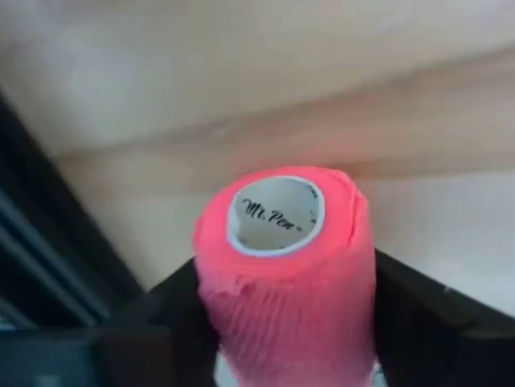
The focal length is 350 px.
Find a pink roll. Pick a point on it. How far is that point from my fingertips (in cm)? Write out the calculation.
Where the fingertips would meet: pixel (291, 257), depth ≈ 11.0 cm
Pink roll: pixel (307, 304), depth ≈ 7.1 cm
Ahead = object depth - fingertip depth = 7.1 - 11.0 = -3.9 cm
Right of the fingertips ≈ 0.0 cm
Down from the fingertips ≈ 0.3 cm
Total distance = sqrt(ahead^2 + right^2 + down^2) = sqrt((-3.9)^2 + 0.0^2 + 0.3^2) = 3.9 cm
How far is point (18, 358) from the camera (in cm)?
3.5
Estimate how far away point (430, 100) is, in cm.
9.2
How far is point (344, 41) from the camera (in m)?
0.088
